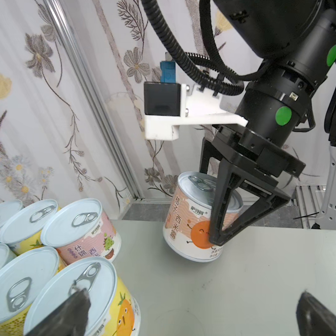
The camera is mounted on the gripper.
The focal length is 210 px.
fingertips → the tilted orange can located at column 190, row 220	11 cm.
